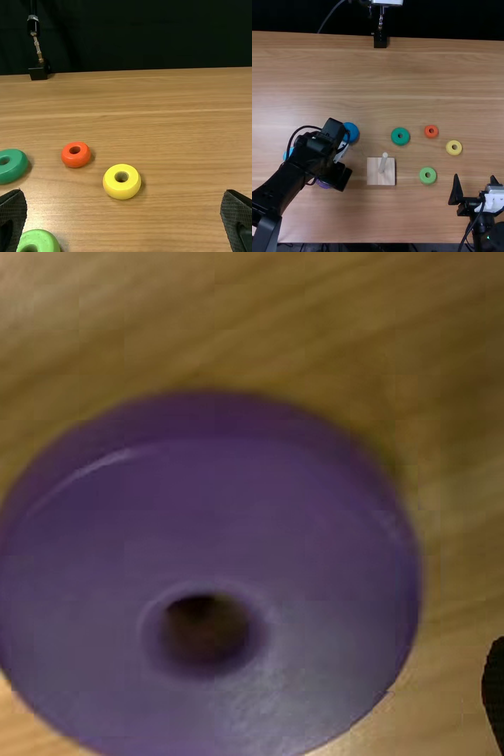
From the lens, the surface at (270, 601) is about 90 mm away.
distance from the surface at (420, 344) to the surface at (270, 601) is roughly 49 mm
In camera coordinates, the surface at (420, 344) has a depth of 92 mm.
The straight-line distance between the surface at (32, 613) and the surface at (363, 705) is 61 mm.
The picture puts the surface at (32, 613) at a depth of 88 mm.
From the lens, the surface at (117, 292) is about 83 mm away.
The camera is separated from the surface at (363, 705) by 103 mm.
